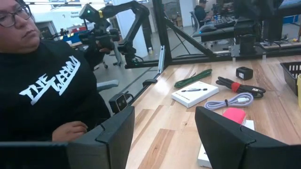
| the black shirt at [51, 89] offset left or right (centimeters) | 29.0 left |
| viewer distance to the black shirt at [51, 89] (centimeters) | 42.6 |
